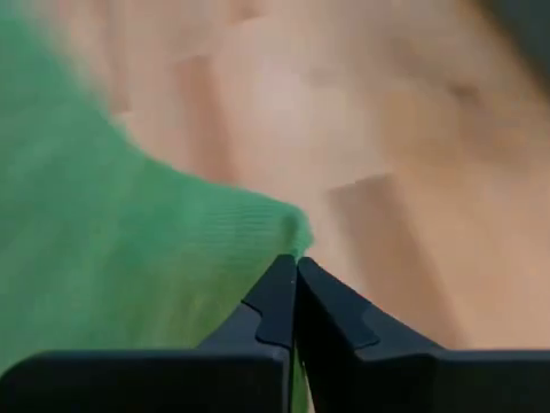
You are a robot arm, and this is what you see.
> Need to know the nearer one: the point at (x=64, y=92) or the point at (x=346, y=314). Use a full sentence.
Between the point at (x=346, y=314) and the point at (x=64, y=92), the nearer to the camera turns out to be the point at (x=346, y=314).
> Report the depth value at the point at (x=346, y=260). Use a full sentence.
Along the camera's viewing axis, the point at (x=346, y=260) is 229 mm out.
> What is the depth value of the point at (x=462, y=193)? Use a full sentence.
Looking through the camera, the point at (x=462, y=193) is about 234 mm away.
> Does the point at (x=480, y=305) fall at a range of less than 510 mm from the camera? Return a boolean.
true
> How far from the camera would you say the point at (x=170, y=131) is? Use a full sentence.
The camera is separated from the point at (x=170, y=131) by 290 mm.
